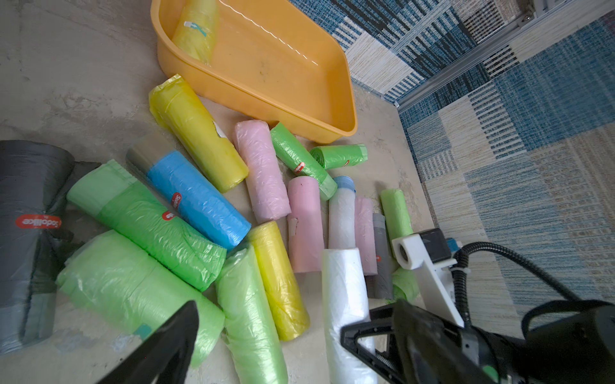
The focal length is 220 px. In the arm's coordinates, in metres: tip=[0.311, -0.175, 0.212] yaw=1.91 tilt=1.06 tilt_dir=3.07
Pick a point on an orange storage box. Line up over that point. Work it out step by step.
Orange storage box: pixel (253, 96)
Going straight down, the gripper lands at: (194, 302)
Offset right in the image: about 0.012 m
Offset up in the image: about 0.232 m
Image right, in the arm's axes = (cos(yaw), sin(yaw)) = (cos(1.91), sin(1.91)) = (-0.333, 0.943)
Image up, in the arm's axes = (-sin(yaw), cos(yaw)) = (-0.943, -0.333)
Move = offset right * image right + offset up * image up = 0.012 * (-0.333, 0.943) + 0.232 * (-0.943, -0.333) = (-0.223, -0.066) m
New position = tip + move = (0.311, -0.175) + (-0.223, -0.066) = (0.088, -0.241) m
Length of the move = sqrt((-0.223)^2 + (-0.066)^2) = 0.233 m
Lined up already (within 0.02 m)? 0.233 >= 0.02, so no
